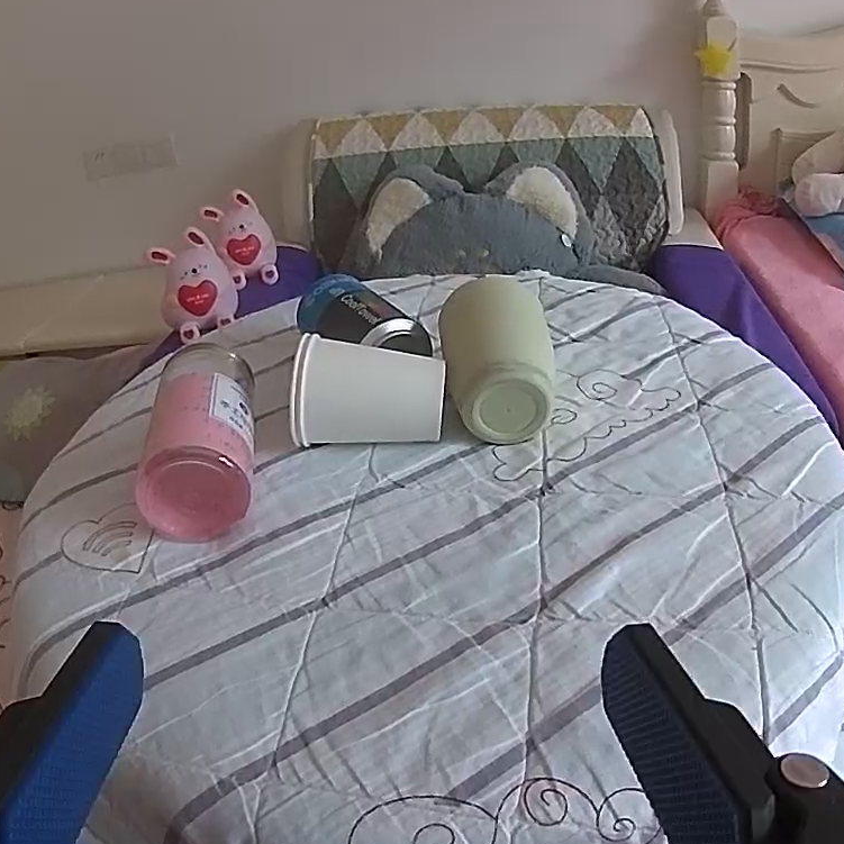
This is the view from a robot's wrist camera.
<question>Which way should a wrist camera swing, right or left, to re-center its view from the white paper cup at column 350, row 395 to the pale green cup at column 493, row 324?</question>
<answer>Right.</answer>
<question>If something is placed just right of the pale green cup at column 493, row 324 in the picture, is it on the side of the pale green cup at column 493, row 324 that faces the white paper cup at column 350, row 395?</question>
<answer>No.</answer>
